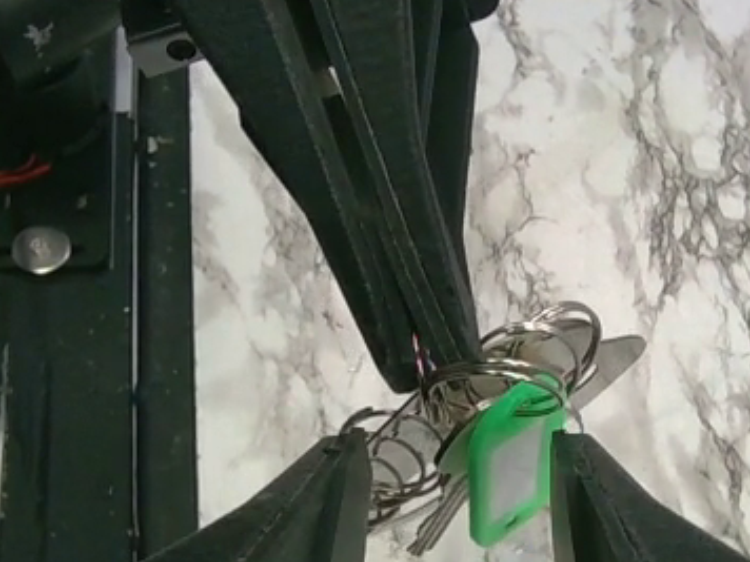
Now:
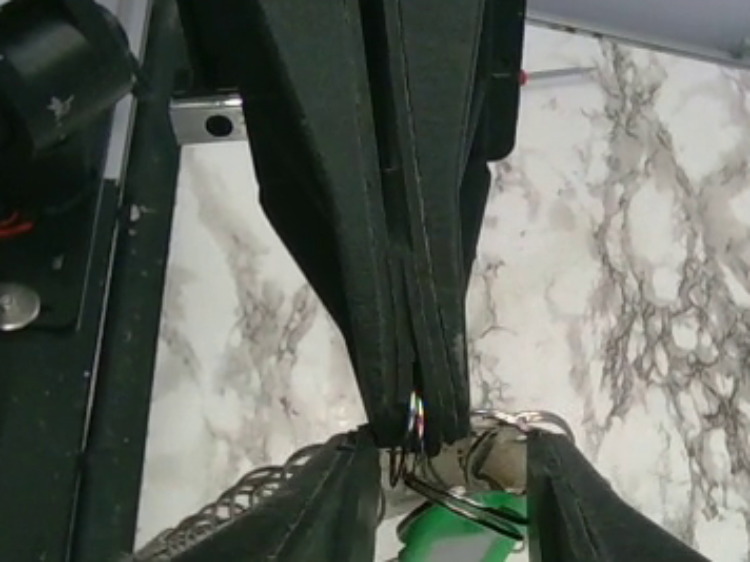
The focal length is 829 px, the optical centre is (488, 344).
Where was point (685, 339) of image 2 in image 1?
[733, 209]
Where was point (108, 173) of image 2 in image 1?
[119, 106]
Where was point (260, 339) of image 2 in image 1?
[294, 256]
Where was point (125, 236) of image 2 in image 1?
[146, 169]
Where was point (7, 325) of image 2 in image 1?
[41, 268]
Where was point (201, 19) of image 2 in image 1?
moved
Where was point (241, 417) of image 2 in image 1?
[285, 336]
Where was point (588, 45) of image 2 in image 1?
out of view
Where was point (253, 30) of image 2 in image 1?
moved
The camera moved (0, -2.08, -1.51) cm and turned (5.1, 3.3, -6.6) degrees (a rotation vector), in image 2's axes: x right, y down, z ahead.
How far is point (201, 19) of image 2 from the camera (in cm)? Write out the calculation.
In image 1: it moved, so can't triangulate
Depth by eye ≈ 17.2 cm
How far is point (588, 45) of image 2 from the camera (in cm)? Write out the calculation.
In image 1: out of view, so can't triangulate
Depth by eye ≈ 71.8 cm
